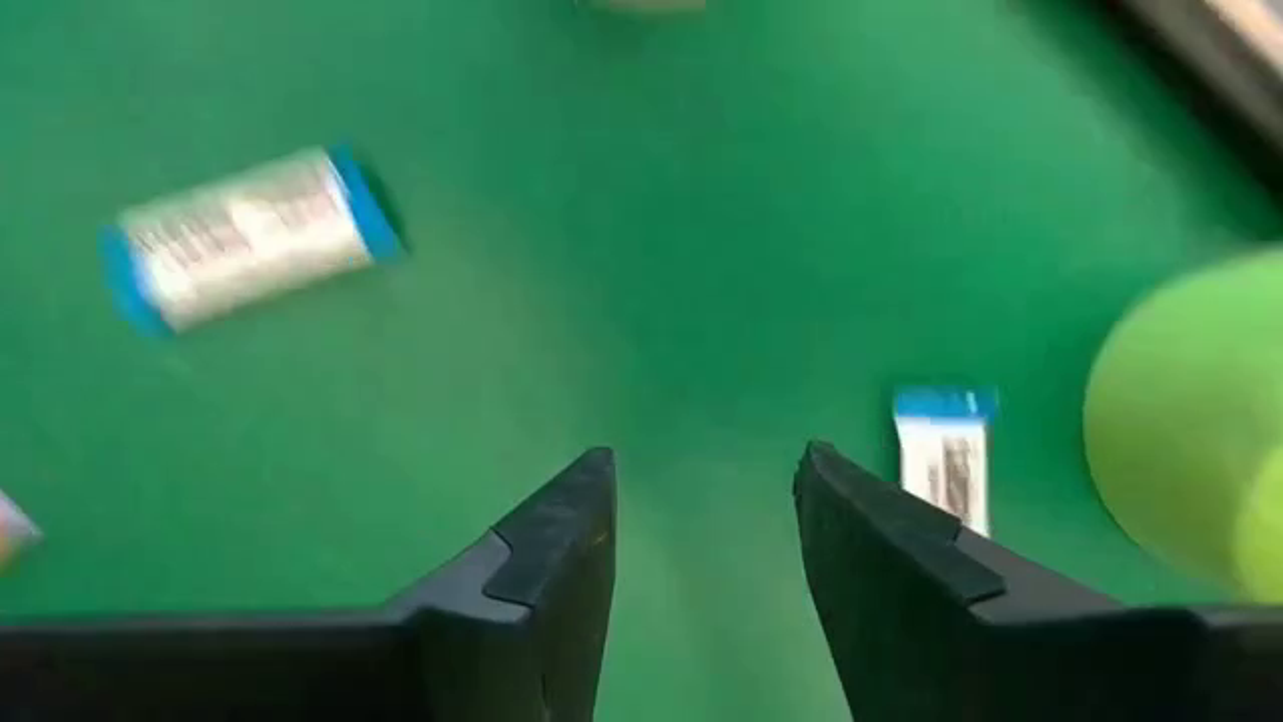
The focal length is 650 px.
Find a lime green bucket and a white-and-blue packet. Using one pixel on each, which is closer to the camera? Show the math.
Lime green bucket: at (1191, 418), depth ≈ 18.6 cm
White-and-blue packet: at (939, 456), depth ≈ 21.5 cm
Comparison: 18.6 < 21.5
Closer to the camera: lime green bucket
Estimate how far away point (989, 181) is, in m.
0.223
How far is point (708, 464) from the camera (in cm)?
22.3
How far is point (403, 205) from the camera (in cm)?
22.2
